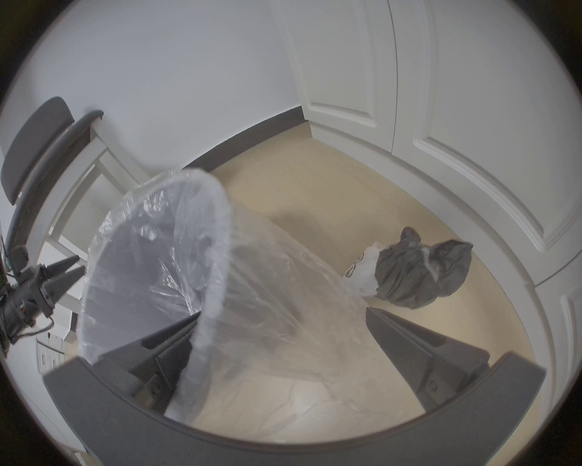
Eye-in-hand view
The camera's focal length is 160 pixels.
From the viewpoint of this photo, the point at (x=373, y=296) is 9.5 in away.
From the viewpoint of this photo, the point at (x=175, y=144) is 20.9 in away.
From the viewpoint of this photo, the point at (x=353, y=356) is 7.9 in away.
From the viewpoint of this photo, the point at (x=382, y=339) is 2.8 in away.
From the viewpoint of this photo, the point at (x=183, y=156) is 22.8 in away.
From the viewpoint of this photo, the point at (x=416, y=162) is 9.6 in away.
